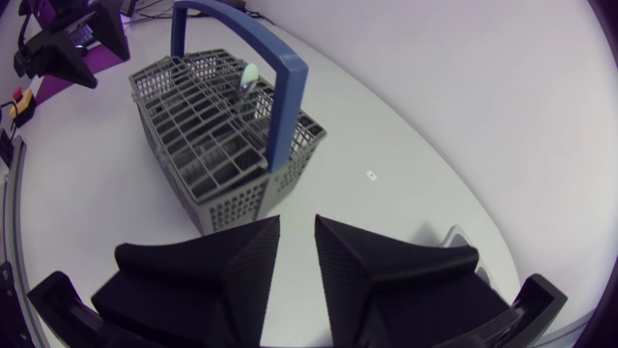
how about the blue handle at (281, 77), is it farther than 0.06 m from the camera Yes
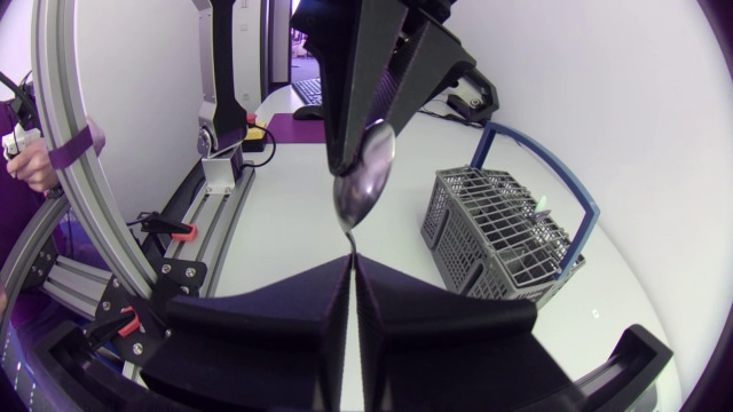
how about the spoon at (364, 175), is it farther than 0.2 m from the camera No
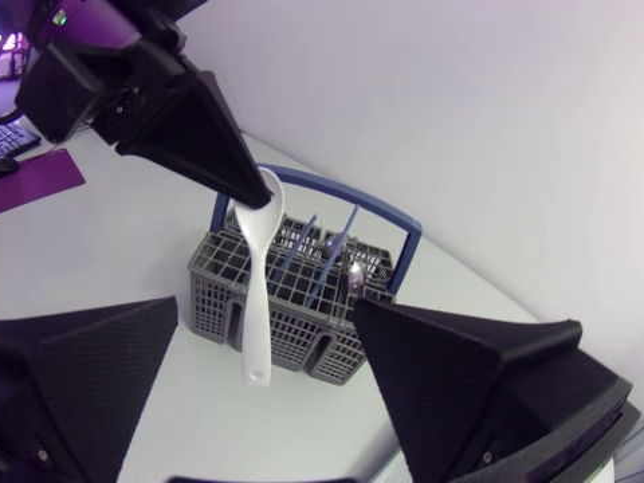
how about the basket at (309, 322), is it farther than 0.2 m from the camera Yes
